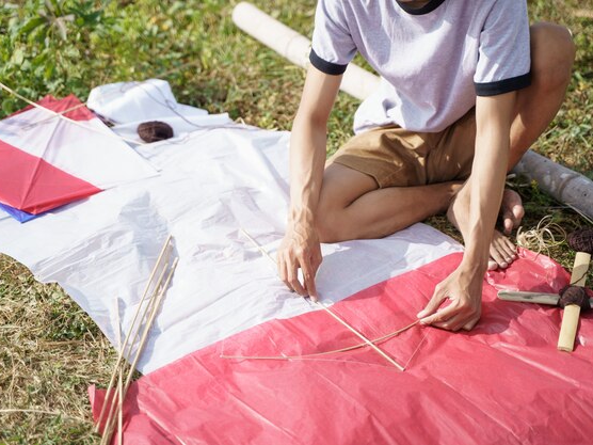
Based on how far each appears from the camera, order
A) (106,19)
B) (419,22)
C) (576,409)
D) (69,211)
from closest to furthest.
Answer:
(576,409) < (419,22) < (69,211) < (106,19)

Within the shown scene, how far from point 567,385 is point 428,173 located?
103 cm

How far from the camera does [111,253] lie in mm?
2495

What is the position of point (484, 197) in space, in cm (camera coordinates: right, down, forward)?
(51, -7, 206)

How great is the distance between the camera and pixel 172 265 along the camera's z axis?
246cm

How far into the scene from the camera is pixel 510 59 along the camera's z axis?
2074mm

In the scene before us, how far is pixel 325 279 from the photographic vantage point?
234cm

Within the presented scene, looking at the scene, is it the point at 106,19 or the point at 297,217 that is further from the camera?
the point at 106,19

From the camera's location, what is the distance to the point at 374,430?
1769mm

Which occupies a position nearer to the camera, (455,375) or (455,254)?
(455,375)

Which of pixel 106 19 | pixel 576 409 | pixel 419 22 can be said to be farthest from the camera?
pixel 106 19

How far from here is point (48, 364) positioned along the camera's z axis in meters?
2.14

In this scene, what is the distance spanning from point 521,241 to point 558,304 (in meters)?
0.35

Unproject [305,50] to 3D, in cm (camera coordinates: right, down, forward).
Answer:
(5, -86, 378)

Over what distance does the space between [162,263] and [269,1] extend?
97.1 inches

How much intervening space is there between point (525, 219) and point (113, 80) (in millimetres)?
2088

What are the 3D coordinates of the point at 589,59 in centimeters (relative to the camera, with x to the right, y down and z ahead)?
(137, -76, 353)

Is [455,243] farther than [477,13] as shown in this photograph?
Yes

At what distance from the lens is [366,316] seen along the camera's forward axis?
7.19 ft

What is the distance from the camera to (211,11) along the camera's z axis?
4.39m

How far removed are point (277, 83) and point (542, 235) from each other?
1.73 meters

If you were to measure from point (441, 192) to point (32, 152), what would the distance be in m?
1.61

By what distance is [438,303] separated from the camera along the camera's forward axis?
6.85 ft
